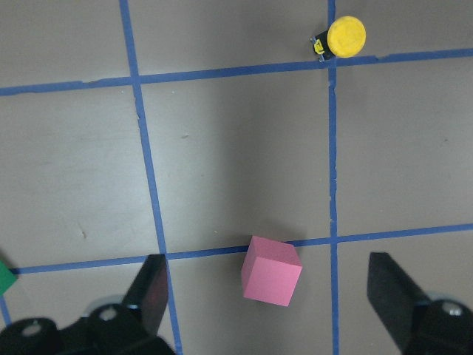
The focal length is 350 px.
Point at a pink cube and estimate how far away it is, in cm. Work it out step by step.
Pixel: (271, 269)
Edge pixels: (264, 301), (278, 242)
Size in pixels = √((278 - 264)² + (301 - 242)²) = 61 px
Physical size ≈ 7.8 cm
Depth = focal length · physical size / size in pixels = 350 · 7.8 / 61 = 44.8 cm
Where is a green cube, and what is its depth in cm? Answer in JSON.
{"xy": [7, 277], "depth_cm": 46.4}
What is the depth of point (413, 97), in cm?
44.3
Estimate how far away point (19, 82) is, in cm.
42.7
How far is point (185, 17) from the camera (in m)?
0.415
